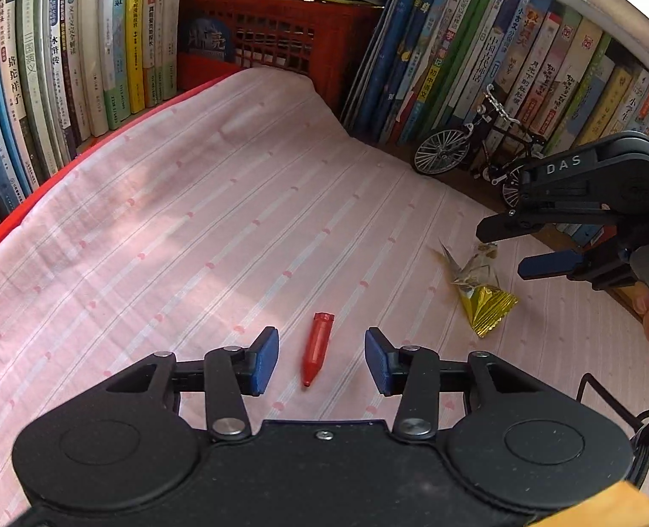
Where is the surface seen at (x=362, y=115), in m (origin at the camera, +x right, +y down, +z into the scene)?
(0.040, -0.154, 0.305)

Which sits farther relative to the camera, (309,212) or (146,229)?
(309,212)

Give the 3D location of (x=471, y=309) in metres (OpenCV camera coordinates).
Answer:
(0.102, 0.032, 0.204)

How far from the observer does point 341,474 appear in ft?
0.16

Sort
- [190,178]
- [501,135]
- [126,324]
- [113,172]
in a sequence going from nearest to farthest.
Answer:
1. [126,324]
2. [113,172]
3. [190,178]
4. [501,135]

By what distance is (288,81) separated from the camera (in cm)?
26.7

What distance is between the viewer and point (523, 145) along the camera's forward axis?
0.842 feet

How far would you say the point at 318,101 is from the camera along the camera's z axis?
0.28 metres

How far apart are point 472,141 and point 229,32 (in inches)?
11.35

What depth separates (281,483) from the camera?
0.04 m

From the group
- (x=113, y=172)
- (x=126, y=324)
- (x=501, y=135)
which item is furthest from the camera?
(x=501, y=135)

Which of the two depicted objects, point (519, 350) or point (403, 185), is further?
point (403, 185)

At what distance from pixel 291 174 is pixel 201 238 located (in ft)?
0.32

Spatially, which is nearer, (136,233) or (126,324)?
(126,324)

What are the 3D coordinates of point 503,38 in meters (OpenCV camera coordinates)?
(0.165, -0.205, 0.202)

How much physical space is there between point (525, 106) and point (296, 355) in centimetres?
30.6

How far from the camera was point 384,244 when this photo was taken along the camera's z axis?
234 millimetres

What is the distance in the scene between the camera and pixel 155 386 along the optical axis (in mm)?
73

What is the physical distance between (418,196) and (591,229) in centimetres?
23.4

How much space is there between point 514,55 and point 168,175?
32.5cm

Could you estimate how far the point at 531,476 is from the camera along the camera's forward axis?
3.9 cm

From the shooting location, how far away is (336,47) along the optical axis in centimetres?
24.7

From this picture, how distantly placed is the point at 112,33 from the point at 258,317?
1.030 ft
